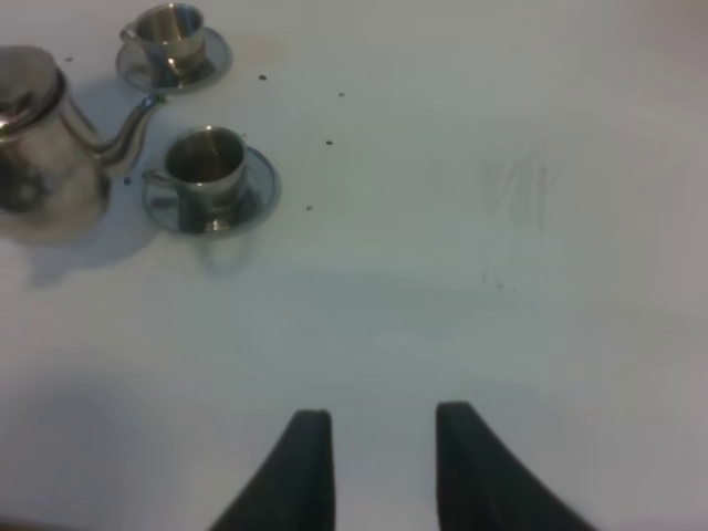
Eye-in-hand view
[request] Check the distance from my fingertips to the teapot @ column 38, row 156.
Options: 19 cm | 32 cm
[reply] 32 cm
